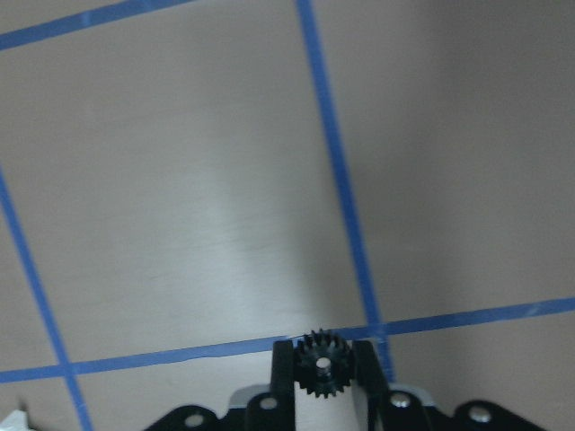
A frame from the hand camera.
camera to pixel [105, 286] distance pls
Roughly 30.4 cm from the viewpoint.
What's the depth of pixel [499, 335] in this frame?
28.4 cm, roughly.
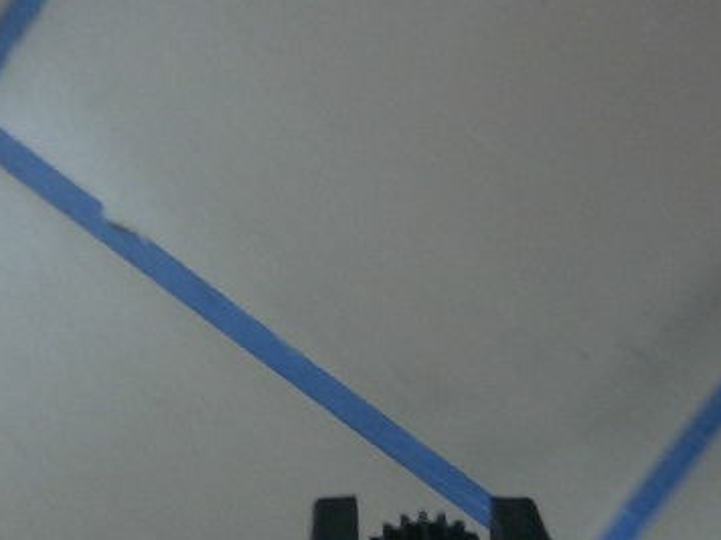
camera to pixel [367, 114] distance pls
Roughly 28.7 cm from the viewpoint.
What's the depth of pixel [179, 322] in this frame?
30.1 cm, roughly.
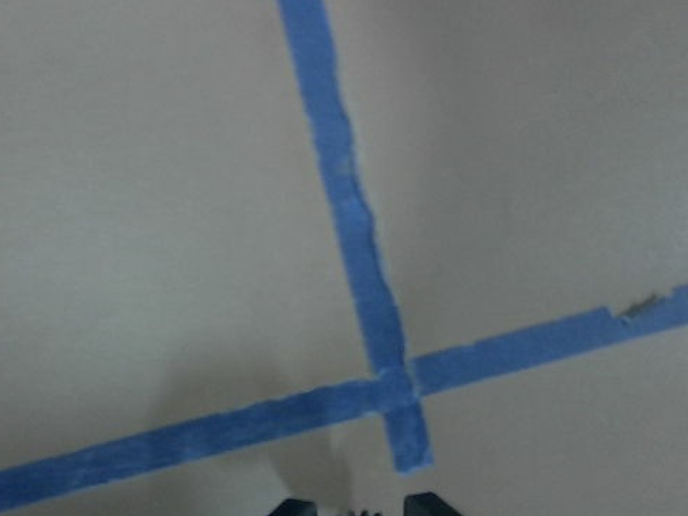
camera to pixel [683, 309] distance pls
Roughly 16.6 cm from the viewpoint.
What's the depth of pixel [653, 241] in this frame?
16.3 cm, roughly.
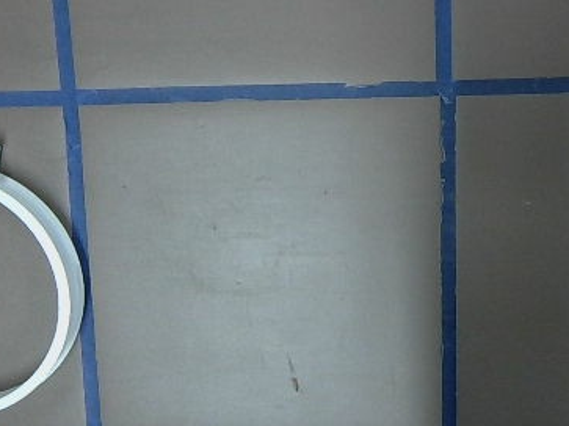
camera to pixel [54, 111] distance pls
Roughly 48.2 cm from the viewpoint.
What's the depth of pixel [309, 309] in this frame?
48.1 cm, roughly.
